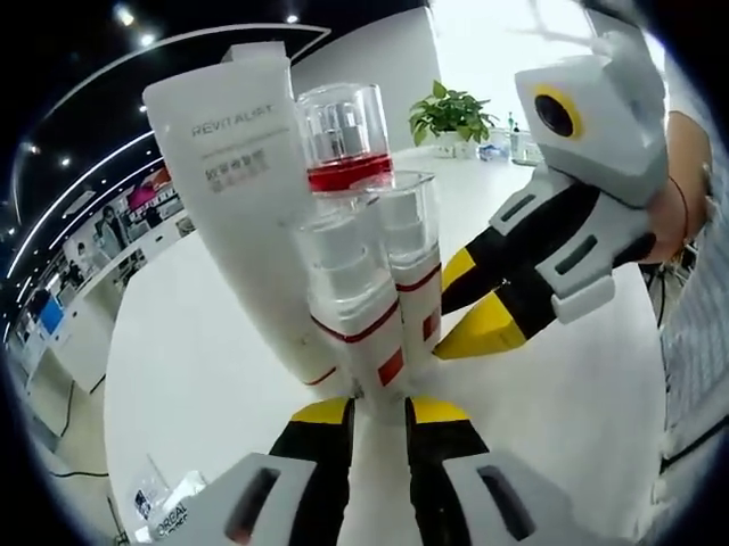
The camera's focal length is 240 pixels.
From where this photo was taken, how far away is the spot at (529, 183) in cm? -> 11.7 cm.
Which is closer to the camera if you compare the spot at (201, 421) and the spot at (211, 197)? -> The spot at (211, 197).
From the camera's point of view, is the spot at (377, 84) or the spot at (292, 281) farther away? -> The spot at (377, 84).
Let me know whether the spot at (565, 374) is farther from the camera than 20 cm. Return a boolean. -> False
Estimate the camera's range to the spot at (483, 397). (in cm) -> 12.2 cm.
